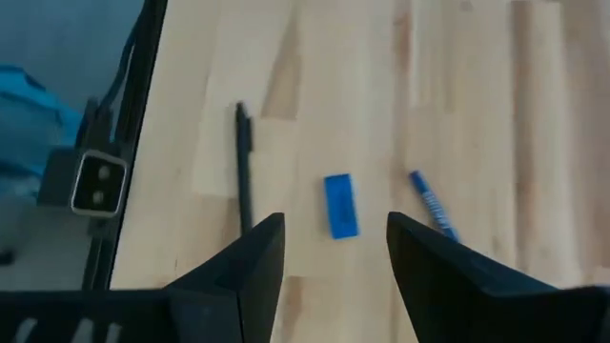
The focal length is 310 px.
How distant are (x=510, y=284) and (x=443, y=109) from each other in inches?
9.00

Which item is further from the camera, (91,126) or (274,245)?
(91,126)

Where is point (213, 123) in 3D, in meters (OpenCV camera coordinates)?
(-0.084, -0.042, 0.265)

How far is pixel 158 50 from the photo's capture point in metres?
0.280

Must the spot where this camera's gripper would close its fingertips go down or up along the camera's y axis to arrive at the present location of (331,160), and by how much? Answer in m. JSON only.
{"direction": "up", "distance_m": 0.028}

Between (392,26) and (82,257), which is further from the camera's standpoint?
(392,26)

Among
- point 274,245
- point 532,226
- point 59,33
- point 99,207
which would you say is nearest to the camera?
point 274,245

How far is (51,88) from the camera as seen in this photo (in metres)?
0.280

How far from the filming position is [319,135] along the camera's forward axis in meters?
0.260

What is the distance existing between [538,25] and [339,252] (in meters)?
0.270

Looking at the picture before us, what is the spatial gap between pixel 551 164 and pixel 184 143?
12.07 inches

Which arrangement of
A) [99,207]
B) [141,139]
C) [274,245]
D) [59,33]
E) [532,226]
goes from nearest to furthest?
1. [274,245]
2. [99,207]
3. [532,226]
4. [141,139]
5. [59,33]

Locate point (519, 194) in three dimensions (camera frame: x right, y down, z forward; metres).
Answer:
(0.169, 0.018, 0.248)

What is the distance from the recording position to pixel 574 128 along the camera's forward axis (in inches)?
10.13

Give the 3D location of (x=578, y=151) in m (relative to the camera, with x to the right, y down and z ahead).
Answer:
(0.221, -0.017, 0.253)

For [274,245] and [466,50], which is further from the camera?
[466,50]

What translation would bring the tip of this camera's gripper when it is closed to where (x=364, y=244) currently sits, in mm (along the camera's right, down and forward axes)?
(31, 38, 134)

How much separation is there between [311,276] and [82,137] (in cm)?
19.8

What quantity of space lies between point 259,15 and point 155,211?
19.7 cm

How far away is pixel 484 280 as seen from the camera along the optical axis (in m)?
0.061

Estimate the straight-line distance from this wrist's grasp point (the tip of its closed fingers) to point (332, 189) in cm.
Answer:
13.9

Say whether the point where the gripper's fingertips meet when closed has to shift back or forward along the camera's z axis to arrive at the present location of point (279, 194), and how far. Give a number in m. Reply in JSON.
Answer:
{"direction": "forward", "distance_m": 0.142}

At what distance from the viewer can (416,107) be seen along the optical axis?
264 mm

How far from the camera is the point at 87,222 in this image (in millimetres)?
250

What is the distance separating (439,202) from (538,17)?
19.6 centimetres

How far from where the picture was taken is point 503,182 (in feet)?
0.820

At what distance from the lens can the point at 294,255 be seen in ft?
0.795
